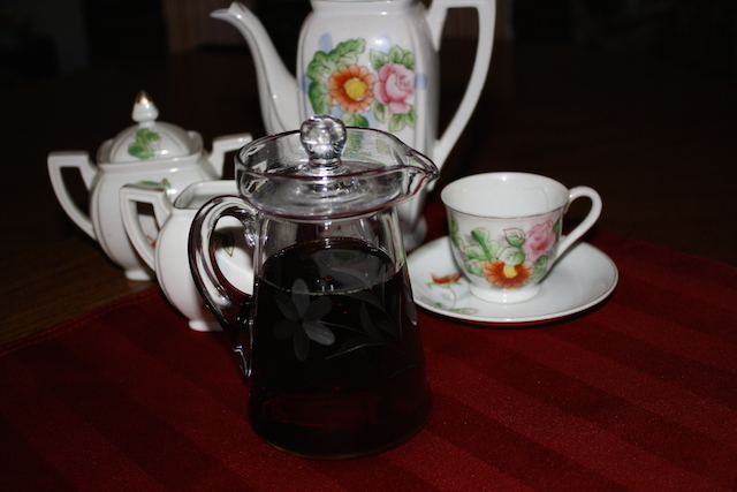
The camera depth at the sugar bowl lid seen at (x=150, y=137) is 766mm.
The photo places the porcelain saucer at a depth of 725mm.
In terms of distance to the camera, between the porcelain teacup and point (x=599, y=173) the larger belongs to point (x=599, y=173).
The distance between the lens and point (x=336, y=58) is 754mm.
